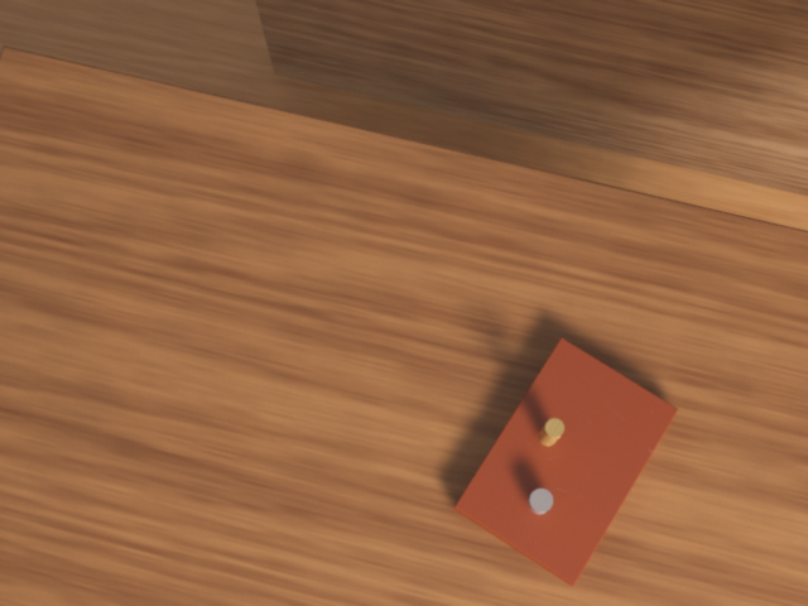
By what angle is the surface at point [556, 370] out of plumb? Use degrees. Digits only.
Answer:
90
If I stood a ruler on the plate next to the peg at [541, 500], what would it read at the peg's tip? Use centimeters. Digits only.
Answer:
1.3
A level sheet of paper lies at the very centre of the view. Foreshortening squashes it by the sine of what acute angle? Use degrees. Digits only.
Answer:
75
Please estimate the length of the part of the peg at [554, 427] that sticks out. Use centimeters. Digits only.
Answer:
3.2
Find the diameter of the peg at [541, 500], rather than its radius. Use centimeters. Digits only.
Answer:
1.2
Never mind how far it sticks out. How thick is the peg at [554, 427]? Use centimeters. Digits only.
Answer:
1.0
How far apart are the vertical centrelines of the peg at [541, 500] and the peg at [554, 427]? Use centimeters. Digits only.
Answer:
3.6
